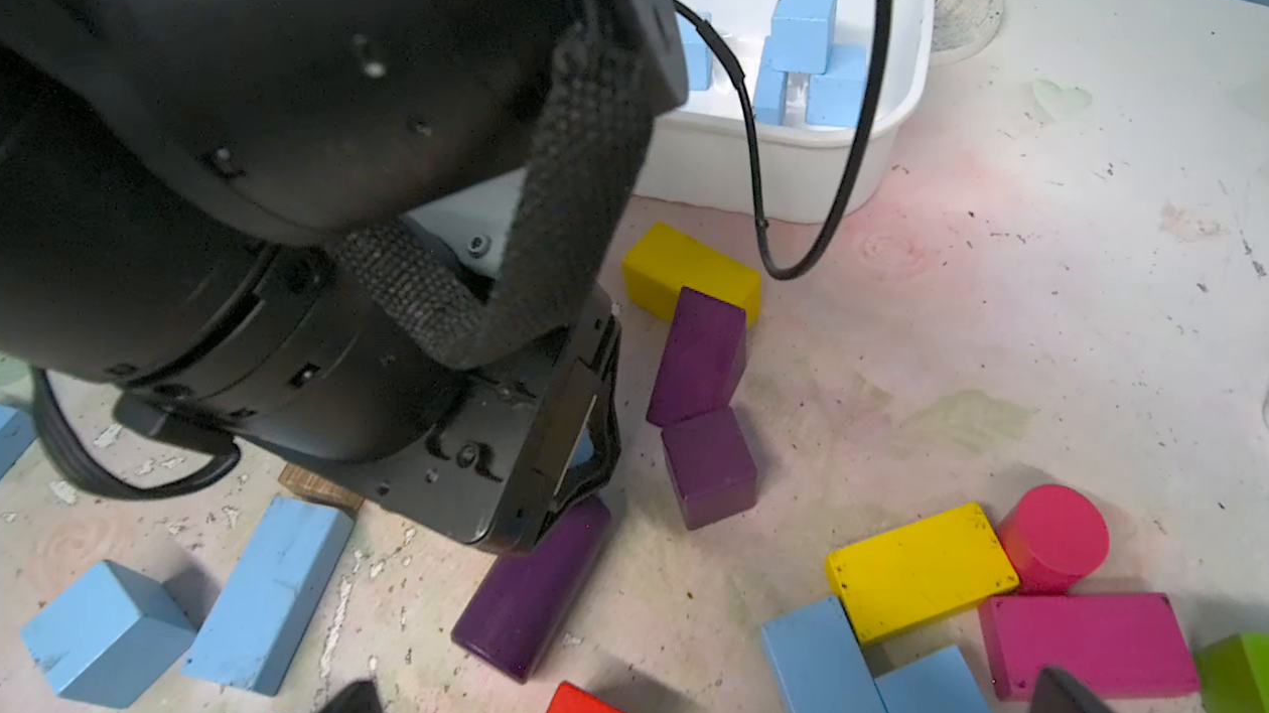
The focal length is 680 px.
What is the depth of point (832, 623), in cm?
22.8
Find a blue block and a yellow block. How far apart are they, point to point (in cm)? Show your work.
Blue block: pixel (254, 628), depth: about 23.6 cm
Yellow block: pixel (905, 578), depth: about 23.7 cm
Difference in the image plane: about 22.8 cm
Depth difference = 23.7 - 23.6 = 0.1 cm
Straight-line distance = sqrt(difference in the image plane^2 + depth difference^2) = sqrt(22.8^2 + 0.1^2) = 22.8 cm
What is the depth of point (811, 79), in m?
0.37
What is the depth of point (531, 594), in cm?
22.7
